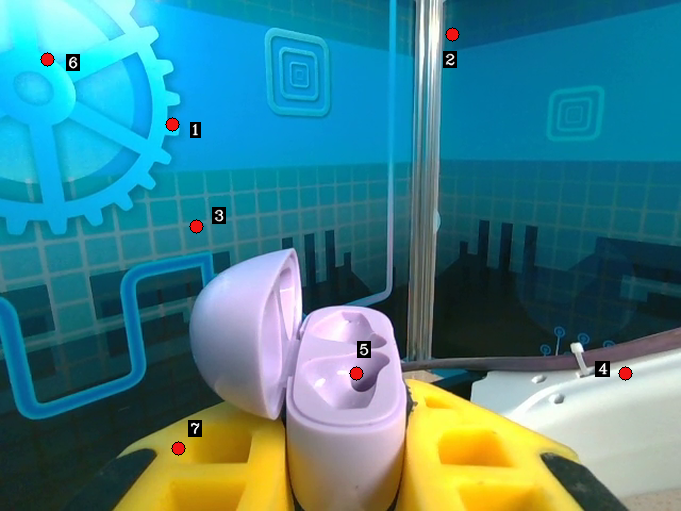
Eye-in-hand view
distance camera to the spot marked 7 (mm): 61
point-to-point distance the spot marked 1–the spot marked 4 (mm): 509
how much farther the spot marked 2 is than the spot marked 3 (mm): 188
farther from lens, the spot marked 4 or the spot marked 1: spot marked 1
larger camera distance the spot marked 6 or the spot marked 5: spot marked 6
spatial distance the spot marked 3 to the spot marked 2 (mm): 559
